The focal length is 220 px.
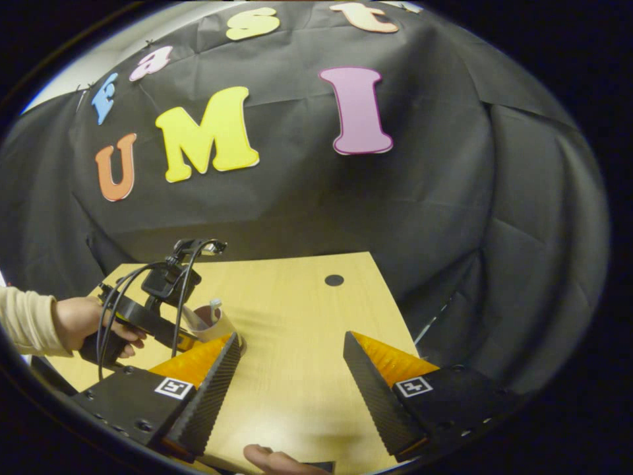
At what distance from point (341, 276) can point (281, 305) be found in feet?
0.660

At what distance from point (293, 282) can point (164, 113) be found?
2.614 ft

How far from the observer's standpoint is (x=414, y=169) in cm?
60.6

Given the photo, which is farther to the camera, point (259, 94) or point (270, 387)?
point (259, 94)

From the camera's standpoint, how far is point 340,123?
1.791ft

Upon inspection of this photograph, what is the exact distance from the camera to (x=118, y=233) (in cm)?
63.8

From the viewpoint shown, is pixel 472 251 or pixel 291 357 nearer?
pixel 291 357

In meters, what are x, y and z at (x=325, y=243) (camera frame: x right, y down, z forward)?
(0.030, 0.019, 0.709)

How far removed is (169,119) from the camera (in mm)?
506

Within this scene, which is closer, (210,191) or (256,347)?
(256,347)

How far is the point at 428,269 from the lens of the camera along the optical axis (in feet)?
2.502

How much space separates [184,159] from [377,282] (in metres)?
0.736

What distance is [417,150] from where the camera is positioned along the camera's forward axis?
22.84 inches

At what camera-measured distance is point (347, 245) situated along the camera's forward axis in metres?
0.715

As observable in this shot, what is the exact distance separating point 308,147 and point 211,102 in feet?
1.176

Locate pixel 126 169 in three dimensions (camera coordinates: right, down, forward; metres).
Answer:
(-0.709, -0.333, 0.557)

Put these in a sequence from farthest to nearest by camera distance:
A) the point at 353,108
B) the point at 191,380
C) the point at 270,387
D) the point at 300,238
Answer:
the point at 300,238 → the point at 353,108 → the point at 270,387 → the point at 191,380

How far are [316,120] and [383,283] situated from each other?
55.1 centimetres

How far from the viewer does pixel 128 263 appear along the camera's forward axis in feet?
2.359

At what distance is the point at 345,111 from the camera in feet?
1.738

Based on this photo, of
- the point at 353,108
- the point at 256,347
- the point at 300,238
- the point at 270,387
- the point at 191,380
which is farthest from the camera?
the point at 300,238

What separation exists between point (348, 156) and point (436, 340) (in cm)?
97.9

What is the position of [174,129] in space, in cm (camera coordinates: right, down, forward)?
(-45.0, -43.1, 52.6)
